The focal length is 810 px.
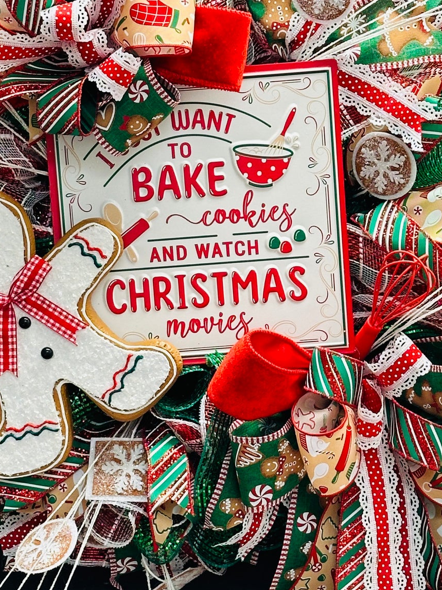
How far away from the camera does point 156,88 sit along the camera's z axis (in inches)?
33.6

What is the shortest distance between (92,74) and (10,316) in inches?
10.8

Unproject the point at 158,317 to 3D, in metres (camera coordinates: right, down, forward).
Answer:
(-0.07, 0.03, 0.90)

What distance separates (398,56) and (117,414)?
51cm

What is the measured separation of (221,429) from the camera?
908 millimetres

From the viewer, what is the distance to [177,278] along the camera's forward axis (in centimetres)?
90

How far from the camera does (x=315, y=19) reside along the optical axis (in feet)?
2.88

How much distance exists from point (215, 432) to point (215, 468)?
0.15 ft

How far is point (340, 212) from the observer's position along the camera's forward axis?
91 cm

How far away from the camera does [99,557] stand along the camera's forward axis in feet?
3.28

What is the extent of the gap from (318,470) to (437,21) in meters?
0.53

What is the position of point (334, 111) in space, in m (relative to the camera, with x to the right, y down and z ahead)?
(0.13, -0.20, 0.90)

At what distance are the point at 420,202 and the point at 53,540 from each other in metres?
0.56

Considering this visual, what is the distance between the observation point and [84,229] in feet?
2.89

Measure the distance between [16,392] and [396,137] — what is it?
51cm

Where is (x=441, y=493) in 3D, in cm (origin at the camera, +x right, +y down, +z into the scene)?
(25, 23, 92)

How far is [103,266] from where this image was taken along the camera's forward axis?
88 centimetres

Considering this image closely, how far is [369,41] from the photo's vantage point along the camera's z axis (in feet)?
2.98
